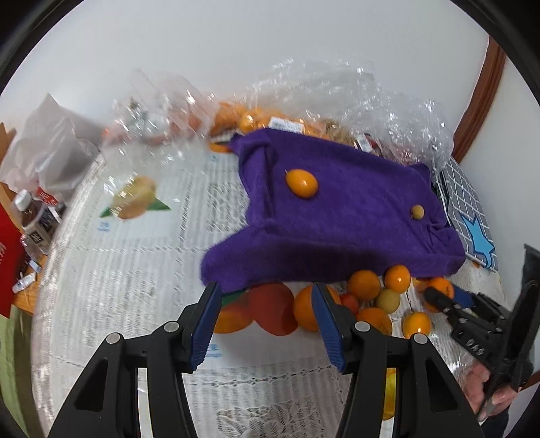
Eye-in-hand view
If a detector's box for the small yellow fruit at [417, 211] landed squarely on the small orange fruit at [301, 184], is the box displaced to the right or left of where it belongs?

Left.

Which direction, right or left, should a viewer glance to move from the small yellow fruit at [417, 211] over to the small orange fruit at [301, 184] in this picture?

Left.

